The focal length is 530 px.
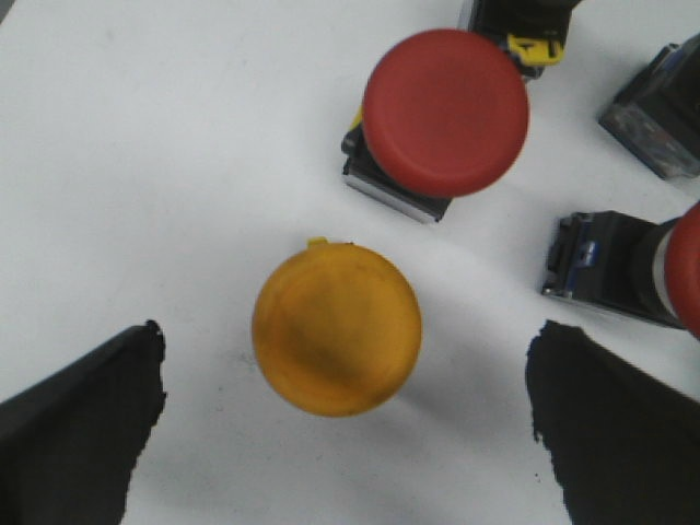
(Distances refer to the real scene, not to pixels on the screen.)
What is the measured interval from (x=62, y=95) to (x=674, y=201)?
225 millimetres

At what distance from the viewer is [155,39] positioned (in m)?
0.194

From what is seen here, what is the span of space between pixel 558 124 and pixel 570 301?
0.066 metres

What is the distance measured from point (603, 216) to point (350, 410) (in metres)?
0.103

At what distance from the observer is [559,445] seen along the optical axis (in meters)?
0.105

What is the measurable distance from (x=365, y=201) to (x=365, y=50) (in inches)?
2.19

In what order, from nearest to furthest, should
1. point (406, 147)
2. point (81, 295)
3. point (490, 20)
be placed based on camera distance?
1. point (406, 147)
2. point (490, 20)
3. point (81, 295)

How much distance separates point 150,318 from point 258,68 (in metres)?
0.097

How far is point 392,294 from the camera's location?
11.9cm

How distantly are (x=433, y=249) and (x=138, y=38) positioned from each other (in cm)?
13.0

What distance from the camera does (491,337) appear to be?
0.638 feet

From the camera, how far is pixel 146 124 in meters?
0.192

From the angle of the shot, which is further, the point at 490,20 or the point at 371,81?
the point at 490,20

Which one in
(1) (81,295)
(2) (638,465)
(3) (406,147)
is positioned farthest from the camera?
(1) (81,295)

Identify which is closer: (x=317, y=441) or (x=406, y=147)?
(x=406, y=147)

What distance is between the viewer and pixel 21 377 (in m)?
0.185

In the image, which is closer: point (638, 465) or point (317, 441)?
point (638, 465)

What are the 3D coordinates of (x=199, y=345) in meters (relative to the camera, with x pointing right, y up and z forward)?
(-0.053, -0.038, 0.189)

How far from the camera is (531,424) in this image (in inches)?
7.67

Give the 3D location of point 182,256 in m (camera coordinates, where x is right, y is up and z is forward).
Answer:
(-0.060, -0.006, 0.190)

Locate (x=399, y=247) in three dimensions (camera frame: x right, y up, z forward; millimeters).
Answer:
(18, -3, 195)

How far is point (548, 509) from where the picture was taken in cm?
19.2

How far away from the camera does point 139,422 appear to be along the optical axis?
0.105m
